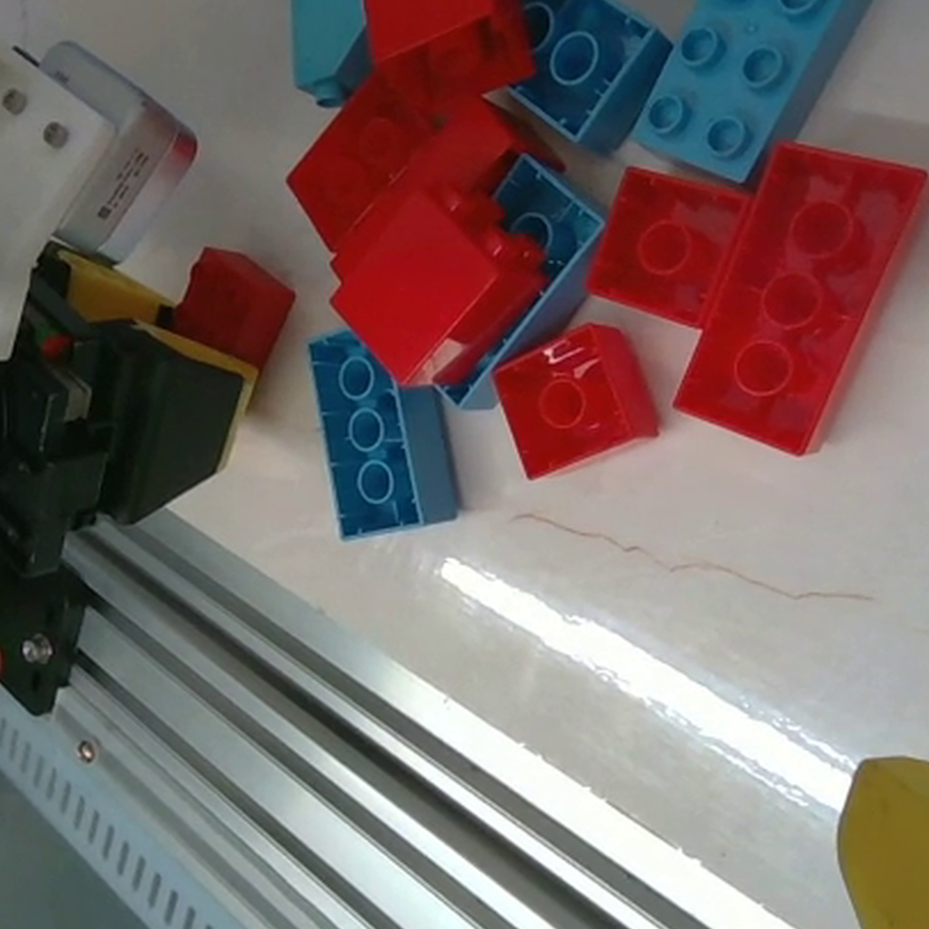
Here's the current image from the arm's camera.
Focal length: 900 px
Suppose the red brick @ (234, 300) and a cup placed at the exact middle of the image trade positions. Which way does the red brick @ (234, 300) travel, right or left?
=> right
If you cut the photo vertically between the legos @ (573, 197) and the red brick @ (234, 300), would the red brick @ (234, 300) be on the left-hand piece?
=> yes
If a gradient fades the image to black at its top edge, which of the rail @ (344, 769) or the red brick @ (234, 300) would be dimmed more?
=> the red brick
